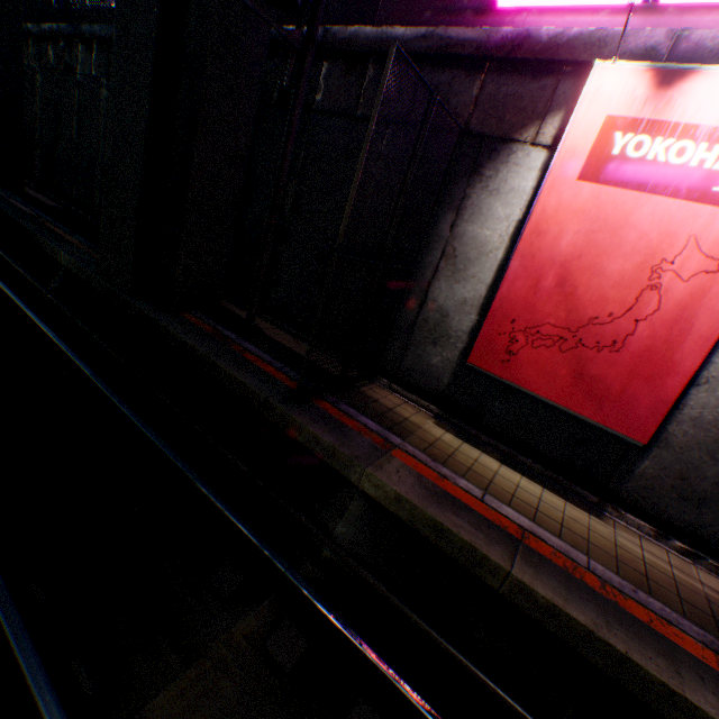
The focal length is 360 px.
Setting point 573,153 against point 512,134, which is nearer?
point 573,153

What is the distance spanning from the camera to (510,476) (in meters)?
5.76

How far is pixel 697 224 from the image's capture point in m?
4.31

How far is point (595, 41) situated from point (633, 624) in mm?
7299

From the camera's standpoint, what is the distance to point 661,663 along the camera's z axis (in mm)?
3432

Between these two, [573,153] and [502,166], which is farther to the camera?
[502,166]

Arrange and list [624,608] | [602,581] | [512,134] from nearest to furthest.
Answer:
[624,608] < [602,581] < [512,134]

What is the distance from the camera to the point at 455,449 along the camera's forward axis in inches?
237

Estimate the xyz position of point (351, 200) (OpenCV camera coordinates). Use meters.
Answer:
(-0.11, -2.08, 4.70)

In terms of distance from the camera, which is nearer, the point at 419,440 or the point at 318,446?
the point at 318,446

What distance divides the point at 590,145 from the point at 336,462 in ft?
18.0

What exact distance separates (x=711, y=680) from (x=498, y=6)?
9.23 meters

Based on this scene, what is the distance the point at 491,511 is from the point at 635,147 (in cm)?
501

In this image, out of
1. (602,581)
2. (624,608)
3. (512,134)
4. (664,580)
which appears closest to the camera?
(624,608)

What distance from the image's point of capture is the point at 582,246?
496cm

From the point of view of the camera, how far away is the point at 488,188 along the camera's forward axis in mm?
6145

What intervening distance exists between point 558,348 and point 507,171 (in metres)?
3.07

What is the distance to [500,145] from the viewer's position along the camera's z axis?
234 inches

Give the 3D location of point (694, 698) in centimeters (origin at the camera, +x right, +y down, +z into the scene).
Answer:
(299, 302, 321)

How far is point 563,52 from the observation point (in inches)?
205

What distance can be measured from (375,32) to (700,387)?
803 cm

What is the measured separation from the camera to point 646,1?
4.89 metres

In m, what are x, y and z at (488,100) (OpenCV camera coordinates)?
(2.13, -4.29, 5.96)
